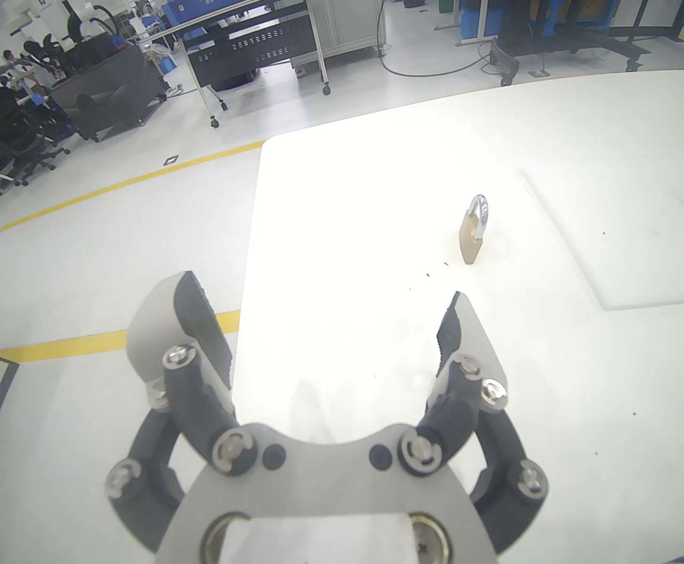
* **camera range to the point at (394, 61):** 2379 millimeters
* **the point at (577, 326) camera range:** 208 millimeters
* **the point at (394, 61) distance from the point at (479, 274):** 3047 millimeters
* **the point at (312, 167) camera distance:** 401 millimeters
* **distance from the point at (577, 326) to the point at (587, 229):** 117 millimeters
